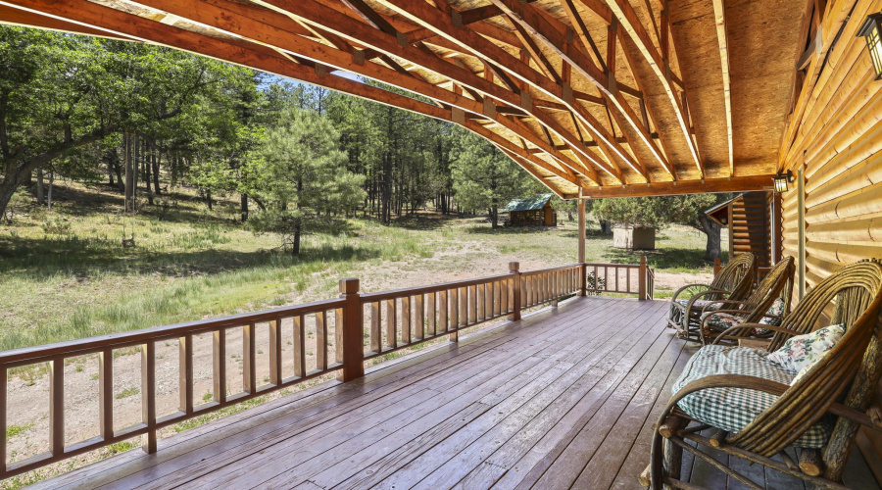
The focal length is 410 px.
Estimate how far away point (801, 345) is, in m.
2.045
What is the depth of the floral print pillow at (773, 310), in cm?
432.4
